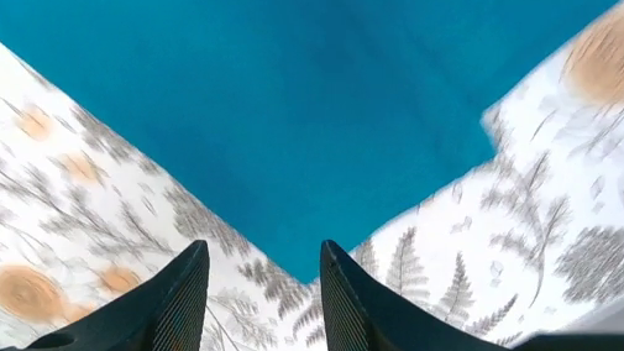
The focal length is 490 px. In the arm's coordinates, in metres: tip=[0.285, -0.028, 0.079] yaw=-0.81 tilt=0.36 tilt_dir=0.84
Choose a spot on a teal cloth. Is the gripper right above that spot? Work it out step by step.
Teal cloth: pixel (304, 47)
Going straight down, the gripper lands at: (270, 149)
Gap right in the image: about 0.014 m
Gap up in the image: about 0.045 m
Image right, in the arm's axes = (cos(yaw), sin(yaw)) = (cos(-0.81), sin(-0.81)) = (0.689, -0.724)
Image up, in the arm's axes = (-sin(yaw), cos(yaw)) = (0.724, 0.689)
Move = gap right * image right + gap up * image up = 0.014 * (0.689, -0.724) + 0.045 * (0.724, 0.689) = (0.042, 0.021) m
New position = tip + move = (0.285, -0.028) + (0.042, 0.021) = (0.327, -0.007) m
Distance to move = sqrt(0.042^2 + 0.021^2) = 0.047 m
Lined up (within 0.02 m)? 0.047 >= 0.02, so no
